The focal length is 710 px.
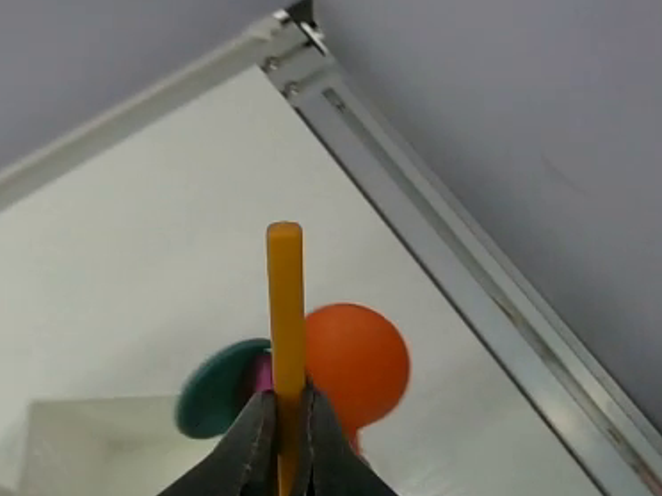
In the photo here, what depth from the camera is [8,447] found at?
0.410 m

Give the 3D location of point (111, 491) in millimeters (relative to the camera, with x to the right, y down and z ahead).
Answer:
(-125, 139, 386)

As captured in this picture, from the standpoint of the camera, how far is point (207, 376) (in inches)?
8.22

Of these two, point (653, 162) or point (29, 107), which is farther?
point (29, 107)

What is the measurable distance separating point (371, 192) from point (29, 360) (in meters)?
0.250

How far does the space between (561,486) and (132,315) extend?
0.910 feet

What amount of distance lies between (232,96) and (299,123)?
0.185 feet

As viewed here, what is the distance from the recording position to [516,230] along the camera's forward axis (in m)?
0.461

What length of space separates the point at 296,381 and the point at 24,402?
1.136ft

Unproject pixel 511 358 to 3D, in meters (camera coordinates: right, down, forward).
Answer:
(0.111, 0.068, 0.429)

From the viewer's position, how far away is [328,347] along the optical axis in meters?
0.213

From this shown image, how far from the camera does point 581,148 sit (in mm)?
357

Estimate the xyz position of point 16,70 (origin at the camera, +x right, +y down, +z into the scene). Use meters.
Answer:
(-0.203, -0.114, 0.461)

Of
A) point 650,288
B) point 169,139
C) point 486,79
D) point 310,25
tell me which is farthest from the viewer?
point 310,25

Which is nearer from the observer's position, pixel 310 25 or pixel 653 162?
pixel 653 162

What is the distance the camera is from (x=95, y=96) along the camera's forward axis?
516mm

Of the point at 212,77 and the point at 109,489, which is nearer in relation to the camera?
the point at 109,489

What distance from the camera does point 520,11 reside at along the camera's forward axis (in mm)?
344

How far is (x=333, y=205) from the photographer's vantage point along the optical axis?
473 millimetres

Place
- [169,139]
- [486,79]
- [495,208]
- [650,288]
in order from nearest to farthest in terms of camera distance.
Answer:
1. [650,288]
2. [486,79]
3. [495,208]
4. [169,139]

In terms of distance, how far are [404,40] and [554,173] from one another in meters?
0.140

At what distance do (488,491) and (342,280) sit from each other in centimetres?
15.5

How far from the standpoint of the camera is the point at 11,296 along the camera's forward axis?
18.02 inches
